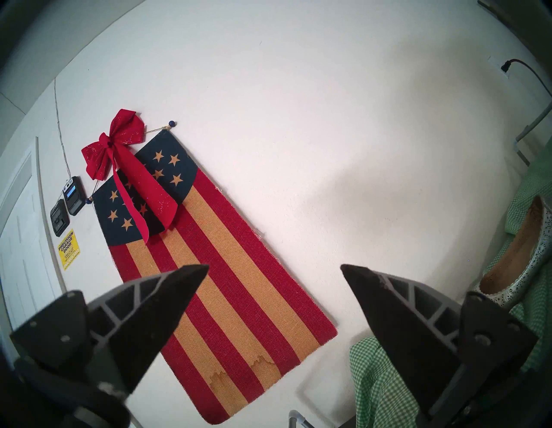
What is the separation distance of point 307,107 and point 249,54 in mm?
317

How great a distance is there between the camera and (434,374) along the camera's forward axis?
50 millimetres

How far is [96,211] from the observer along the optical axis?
56.7cm

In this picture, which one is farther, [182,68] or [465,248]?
[182,68]

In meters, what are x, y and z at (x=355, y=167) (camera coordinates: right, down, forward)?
(0.197, -0.110, 0.498)

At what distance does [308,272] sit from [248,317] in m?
0.16

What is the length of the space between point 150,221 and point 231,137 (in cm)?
31.1

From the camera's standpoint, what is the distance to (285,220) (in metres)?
0.49

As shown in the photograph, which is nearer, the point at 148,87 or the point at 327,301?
the point at 327,301

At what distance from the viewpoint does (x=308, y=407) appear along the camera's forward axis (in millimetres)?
367

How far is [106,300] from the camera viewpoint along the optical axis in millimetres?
61

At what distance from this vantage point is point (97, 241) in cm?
54.6

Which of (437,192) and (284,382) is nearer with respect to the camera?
(284,382)

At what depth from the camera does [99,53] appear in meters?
0.89

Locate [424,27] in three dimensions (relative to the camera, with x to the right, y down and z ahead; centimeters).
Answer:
(58.6, -72.2, 61.1)

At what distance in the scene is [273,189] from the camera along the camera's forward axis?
1.685 ft

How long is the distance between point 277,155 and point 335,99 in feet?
0.76

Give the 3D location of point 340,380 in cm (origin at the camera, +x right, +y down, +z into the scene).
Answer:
(13.3, 33.9, 37.6)

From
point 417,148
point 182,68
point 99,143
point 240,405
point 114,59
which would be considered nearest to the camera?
point 240,405

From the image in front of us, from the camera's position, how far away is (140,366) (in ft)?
0.20

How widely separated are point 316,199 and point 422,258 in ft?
0.87

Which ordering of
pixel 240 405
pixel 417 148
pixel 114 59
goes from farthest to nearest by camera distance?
pixel 114 59, pixel 417 148, pixel 240 405

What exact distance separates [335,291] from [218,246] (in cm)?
27.9
